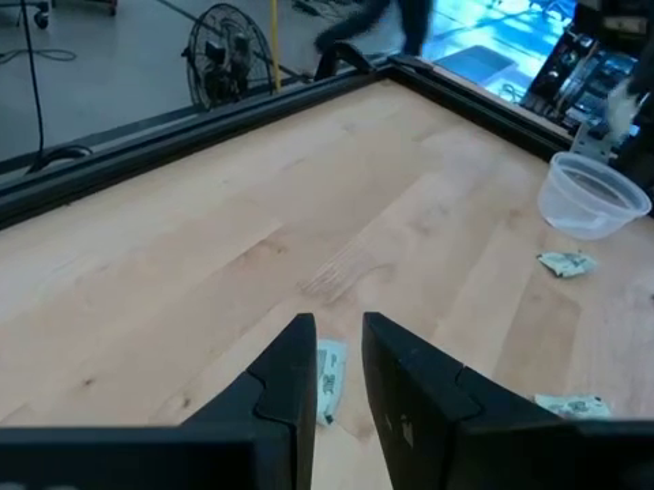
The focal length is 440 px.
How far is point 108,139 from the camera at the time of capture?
174.2 cm

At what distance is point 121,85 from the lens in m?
2.09

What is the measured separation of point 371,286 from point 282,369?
26.5 centimetres

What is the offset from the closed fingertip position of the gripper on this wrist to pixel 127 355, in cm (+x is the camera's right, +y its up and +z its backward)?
(-11.1, -4.0, -12.3)

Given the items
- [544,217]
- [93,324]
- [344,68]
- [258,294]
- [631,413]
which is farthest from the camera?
[344,68]

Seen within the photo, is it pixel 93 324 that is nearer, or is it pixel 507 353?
pixel 93 324

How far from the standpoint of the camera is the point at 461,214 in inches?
17.83

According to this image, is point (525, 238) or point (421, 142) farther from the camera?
point (421, 142)

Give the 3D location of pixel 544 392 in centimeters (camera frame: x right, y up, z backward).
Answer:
(14.9, -10.2, -31.1)

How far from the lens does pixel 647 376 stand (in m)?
0.36

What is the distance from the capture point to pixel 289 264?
12.77 inches

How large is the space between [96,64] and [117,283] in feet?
7.75

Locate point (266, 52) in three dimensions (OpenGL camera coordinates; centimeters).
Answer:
(-23.0, 72.6, -165.2)

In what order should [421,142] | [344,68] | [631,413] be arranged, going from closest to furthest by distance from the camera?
[631,413]
[421,142]
[344,68]

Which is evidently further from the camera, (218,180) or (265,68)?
(265,68)

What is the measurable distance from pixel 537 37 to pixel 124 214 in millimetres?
5035

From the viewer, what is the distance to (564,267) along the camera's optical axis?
43.1cm

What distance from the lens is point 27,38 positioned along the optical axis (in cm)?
206.5

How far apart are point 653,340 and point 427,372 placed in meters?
0.42

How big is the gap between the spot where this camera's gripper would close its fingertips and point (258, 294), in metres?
0.19

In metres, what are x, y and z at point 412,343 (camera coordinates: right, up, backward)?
(0.016, -0.019, -0.087)

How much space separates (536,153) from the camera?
0.63 meters

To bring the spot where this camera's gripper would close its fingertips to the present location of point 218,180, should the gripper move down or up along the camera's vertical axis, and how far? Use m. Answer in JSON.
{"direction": "up", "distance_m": 0.076}

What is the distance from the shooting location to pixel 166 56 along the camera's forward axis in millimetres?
2465

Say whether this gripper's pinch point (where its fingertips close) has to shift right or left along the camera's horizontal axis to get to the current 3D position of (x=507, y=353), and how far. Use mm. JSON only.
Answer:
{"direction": "right", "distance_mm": 128}

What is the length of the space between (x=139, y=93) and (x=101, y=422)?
2196 millimetres

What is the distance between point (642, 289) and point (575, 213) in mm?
96
